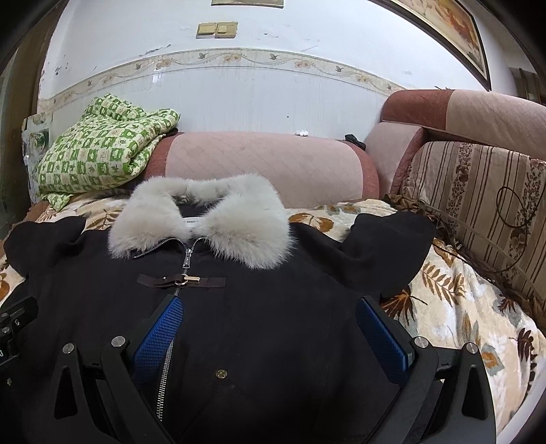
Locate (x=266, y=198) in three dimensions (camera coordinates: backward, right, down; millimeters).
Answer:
(-392, -6, -70)

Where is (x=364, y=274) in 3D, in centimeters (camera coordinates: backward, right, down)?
(-25.6, 12.7, 5.3)

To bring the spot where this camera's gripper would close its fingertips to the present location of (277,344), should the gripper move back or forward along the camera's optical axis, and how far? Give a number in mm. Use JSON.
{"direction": "forward", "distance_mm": 50}

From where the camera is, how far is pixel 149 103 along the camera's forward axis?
2.117ft

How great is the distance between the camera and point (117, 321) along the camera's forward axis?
0.574ft

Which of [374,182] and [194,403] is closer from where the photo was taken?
[194,403]

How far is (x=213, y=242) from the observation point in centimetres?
31.9

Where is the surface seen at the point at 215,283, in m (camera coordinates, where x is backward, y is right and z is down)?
(-0.268, -0.072, 0.065)

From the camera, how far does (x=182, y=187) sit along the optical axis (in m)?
0.427

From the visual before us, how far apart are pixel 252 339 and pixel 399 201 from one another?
2.278 ft

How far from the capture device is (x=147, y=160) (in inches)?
20.49

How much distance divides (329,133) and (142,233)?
0.844 metres

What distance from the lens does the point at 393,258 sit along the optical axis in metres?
0.279

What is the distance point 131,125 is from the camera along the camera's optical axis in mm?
453

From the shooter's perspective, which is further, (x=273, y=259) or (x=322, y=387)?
(x=273, y=259)

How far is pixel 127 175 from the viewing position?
450 millimetres

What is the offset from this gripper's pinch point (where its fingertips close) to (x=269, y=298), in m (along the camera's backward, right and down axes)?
(-0.118, -0.001, 0.040)

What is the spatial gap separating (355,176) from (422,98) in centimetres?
48.0

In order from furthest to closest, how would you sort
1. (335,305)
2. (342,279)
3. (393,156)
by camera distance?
(393,156), (342,279), (335,305)

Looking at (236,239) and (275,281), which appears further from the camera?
(236,239)

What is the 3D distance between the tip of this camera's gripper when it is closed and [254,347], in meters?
0.083

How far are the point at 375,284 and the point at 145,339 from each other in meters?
0.265

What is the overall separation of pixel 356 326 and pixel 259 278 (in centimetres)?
14.4

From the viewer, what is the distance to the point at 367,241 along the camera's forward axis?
293mm

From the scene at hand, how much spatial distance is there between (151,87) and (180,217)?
2.387 feet

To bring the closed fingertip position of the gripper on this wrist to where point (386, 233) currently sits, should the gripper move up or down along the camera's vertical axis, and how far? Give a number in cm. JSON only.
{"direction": "up", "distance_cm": 3.9}

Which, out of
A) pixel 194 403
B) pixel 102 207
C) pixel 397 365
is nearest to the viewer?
pixel 397 365
